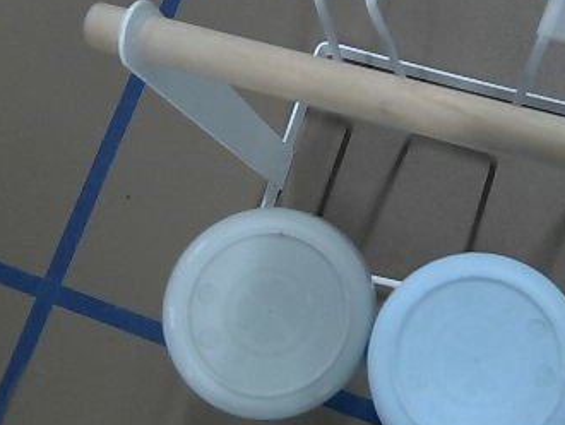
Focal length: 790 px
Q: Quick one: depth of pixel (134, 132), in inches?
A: 16.4 inches or so.
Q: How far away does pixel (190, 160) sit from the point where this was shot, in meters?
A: 0.406 meters or so.
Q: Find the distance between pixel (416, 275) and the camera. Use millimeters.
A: 208 millimeters or so.
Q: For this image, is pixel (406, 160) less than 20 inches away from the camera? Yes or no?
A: Yes
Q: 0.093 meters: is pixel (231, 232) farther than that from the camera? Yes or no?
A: Yes
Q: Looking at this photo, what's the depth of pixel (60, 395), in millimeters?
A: About 399 millimeters from the camera.
